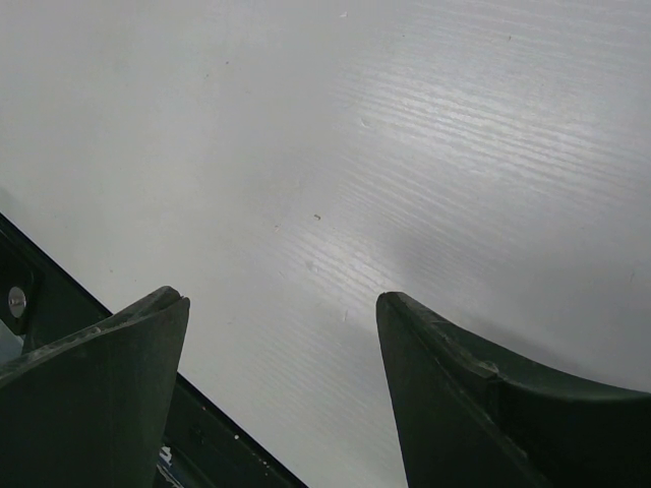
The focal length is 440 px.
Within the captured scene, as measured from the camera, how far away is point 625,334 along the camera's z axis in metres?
0.187

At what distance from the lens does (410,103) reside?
0.223m

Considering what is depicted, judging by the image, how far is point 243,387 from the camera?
27.6cm

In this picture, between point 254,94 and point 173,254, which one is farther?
point 173,254

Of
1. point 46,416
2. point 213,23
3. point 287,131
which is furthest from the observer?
point 213,23

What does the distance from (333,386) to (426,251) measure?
93 mm

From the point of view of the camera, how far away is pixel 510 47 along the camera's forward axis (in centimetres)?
20.2

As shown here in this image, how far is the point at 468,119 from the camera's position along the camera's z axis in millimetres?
211

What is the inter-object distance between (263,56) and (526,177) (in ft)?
0.534

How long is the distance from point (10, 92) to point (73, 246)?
0.589 ft

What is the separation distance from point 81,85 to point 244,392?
28.0 cm

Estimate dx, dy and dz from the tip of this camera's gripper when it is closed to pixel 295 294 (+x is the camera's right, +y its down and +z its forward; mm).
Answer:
(-2, 12, 108)

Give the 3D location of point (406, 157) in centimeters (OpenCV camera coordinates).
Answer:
(4.0, -4.4, 22.5)

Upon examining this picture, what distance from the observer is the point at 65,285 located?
360 mm

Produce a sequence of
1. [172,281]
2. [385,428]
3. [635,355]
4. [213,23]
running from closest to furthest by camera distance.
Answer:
[635,355] < [385,428] < [213,23] < [172,281]

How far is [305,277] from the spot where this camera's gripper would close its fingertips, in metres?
0.105

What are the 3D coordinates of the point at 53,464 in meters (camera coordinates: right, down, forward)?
(-0.042, 0.034, 0.064)

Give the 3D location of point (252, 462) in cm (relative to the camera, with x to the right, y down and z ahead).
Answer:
(-4.6, 13.8, 27.4)

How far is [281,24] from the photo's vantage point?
0.256 metres

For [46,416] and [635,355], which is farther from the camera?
[635,355]

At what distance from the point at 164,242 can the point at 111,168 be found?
8.2 centimetres

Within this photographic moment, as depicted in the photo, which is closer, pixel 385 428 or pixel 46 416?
pixel 46 416

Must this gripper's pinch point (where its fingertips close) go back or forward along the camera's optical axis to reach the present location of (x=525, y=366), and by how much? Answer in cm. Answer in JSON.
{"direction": "back", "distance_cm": 6.3}

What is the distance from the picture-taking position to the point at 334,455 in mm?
249

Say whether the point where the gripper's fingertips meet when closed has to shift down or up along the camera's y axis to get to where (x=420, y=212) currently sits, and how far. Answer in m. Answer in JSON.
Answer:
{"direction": "up", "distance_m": 0.033}

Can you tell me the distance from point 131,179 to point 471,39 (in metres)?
0.245

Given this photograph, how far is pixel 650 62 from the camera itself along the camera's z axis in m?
0.181
